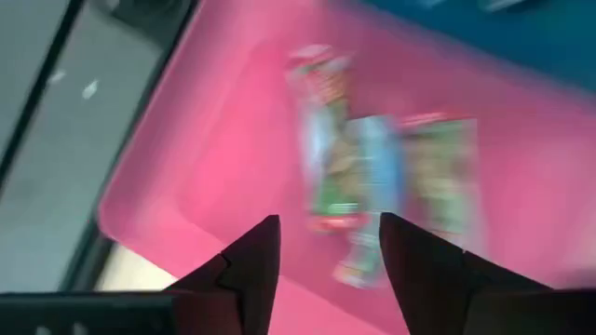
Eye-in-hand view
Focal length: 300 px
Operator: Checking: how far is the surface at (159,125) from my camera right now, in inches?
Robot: 7.9
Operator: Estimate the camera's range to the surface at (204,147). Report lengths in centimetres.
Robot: 22.6
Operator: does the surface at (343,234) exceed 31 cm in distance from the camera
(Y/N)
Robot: N
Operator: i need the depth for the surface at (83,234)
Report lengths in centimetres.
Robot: 23.4
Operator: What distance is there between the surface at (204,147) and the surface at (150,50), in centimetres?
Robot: 9.4
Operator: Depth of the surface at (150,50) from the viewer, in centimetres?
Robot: 24.0
